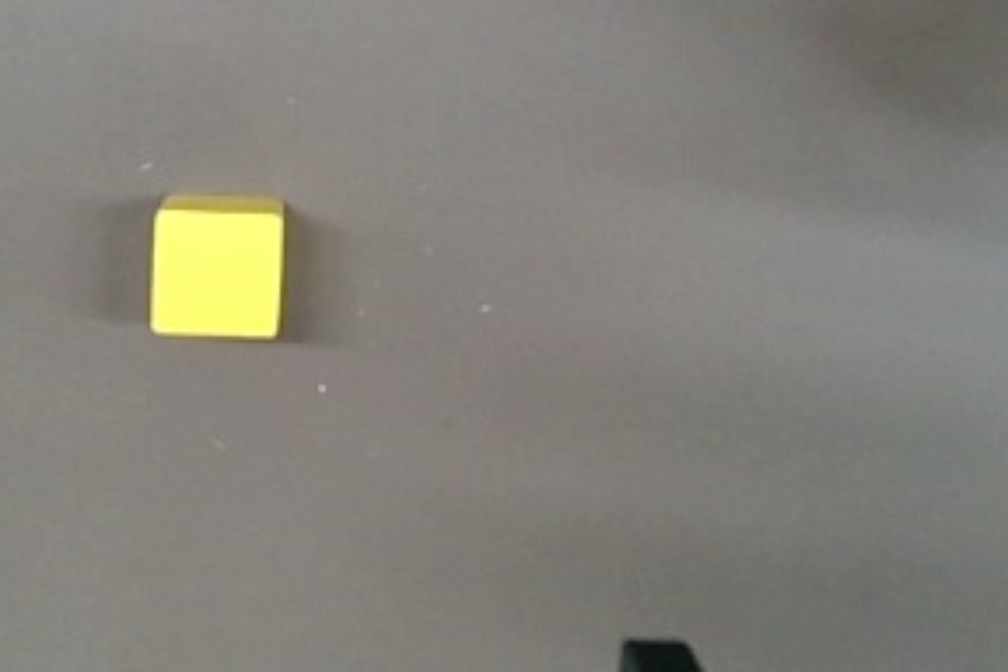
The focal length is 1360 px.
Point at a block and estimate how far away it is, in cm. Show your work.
Position in the image: (218, 246)
Opposite edges: (217, 197), (217, 337)
Size in the image = 337 - 197 = 140 px
Physical size ≈ 5.5 cm
Distance from the camera = focal length · physical size / size in the image = 1360 · 5.5 / 140 = 53.4 cm
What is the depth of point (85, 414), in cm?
58.4
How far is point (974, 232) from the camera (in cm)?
57.5
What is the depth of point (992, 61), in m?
0.567
